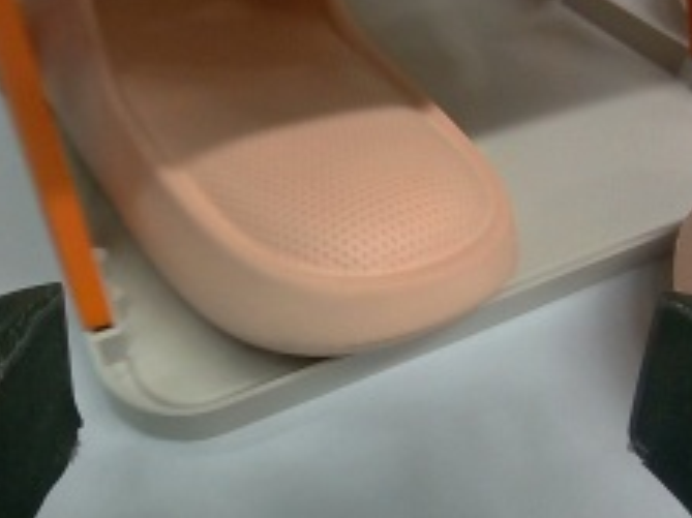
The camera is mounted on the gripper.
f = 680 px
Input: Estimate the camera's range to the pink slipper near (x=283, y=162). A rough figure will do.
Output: Approximately 16cm.
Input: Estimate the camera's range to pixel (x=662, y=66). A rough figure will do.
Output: Approximately 27cm.
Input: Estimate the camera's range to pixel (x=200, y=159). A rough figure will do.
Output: Approximately 16cm.
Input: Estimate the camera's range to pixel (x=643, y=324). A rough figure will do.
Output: Approximately 19cm.
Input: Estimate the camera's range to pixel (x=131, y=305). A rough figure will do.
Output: Approximately 17cm.
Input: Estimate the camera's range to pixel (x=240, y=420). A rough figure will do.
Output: Approximately 15cm.
